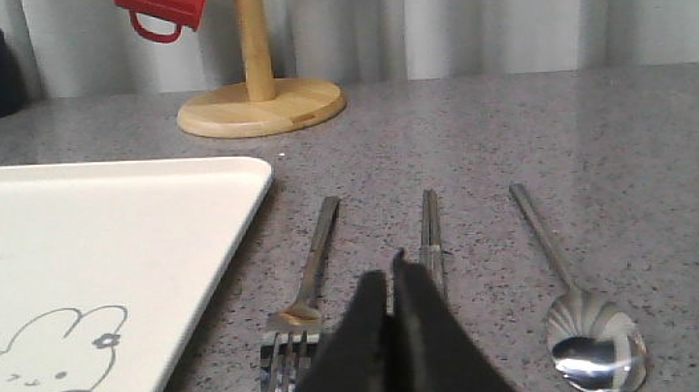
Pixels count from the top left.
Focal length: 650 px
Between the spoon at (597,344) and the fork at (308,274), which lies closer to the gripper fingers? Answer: spoon
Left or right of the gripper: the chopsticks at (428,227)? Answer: right
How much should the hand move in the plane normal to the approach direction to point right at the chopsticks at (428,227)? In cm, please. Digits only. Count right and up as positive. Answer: 2.1, -10.5
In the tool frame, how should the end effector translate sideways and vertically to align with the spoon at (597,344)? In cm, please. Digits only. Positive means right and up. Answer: 7.9, -9.4
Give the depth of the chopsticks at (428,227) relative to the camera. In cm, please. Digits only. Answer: 36.5
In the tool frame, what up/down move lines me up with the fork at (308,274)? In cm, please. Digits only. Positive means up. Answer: -10.7
